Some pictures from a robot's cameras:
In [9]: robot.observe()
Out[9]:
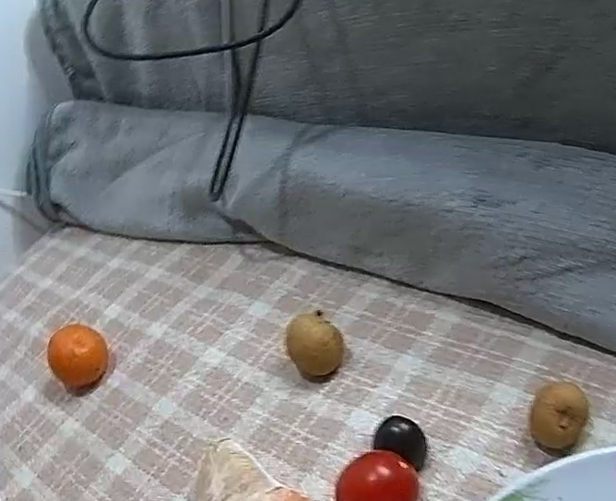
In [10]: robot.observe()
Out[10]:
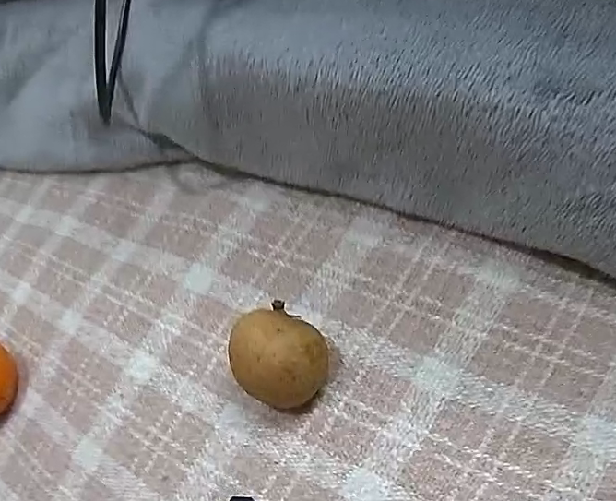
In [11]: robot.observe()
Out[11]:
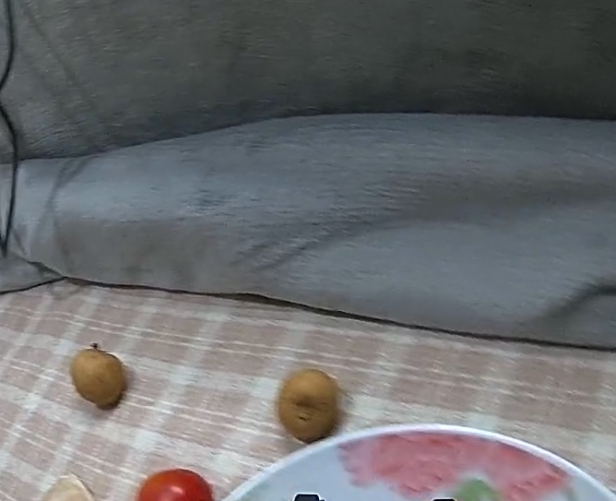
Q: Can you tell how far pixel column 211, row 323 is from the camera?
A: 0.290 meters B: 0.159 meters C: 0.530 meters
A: A
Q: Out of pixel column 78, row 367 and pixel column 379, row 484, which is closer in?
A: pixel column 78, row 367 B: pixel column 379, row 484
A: B
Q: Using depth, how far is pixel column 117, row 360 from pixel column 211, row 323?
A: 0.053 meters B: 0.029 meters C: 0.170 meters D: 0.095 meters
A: A
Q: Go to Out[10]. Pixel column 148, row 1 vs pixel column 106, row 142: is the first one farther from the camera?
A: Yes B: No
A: B
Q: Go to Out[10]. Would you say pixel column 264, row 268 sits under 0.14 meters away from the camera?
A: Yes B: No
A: B
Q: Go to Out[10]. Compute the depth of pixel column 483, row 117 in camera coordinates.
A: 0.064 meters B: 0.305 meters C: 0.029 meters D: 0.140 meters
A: D
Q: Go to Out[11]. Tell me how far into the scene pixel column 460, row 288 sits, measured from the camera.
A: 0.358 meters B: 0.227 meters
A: B
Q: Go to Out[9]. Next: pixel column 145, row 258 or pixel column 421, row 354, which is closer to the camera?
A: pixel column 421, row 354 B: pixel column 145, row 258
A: A
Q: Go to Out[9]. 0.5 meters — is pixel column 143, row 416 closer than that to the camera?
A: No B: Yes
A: B
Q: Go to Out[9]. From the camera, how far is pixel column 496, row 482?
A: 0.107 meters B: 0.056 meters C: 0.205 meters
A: C
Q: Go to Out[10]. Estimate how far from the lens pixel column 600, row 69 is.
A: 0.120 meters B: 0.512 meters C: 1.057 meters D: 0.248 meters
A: A
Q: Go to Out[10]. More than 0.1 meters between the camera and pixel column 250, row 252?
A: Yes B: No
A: A
